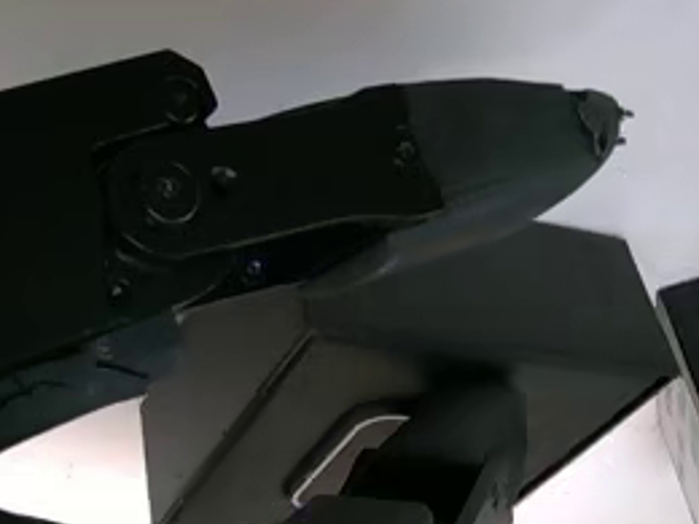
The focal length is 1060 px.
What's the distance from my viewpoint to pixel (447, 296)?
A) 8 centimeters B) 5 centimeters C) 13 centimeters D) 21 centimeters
D)
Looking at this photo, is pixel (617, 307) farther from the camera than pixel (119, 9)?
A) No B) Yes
B)
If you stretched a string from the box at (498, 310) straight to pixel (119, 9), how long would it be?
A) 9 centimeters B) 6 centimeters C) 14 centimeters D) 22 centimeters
A)
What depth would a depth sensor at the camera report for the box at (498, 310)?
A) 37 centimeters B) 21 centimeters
B)
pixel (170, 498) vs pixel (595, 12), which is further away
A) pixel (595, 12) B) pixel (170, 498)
B)
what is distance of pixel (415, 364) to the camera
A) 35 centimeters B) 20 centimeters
B)
